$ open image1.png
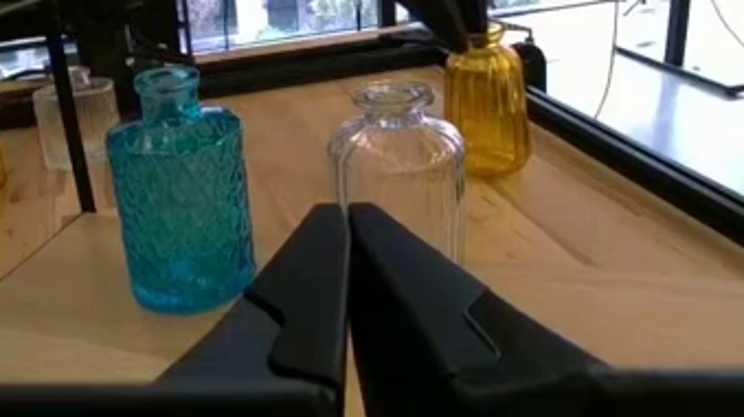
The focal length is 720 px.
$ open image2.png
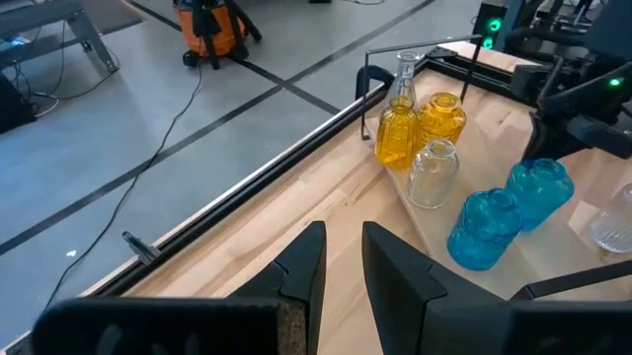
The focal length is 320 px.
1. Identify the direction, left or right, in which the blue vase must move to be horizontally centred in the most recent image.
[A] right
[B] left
[B] left
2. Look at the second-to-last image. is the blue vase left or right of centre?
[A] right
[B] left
[B] left
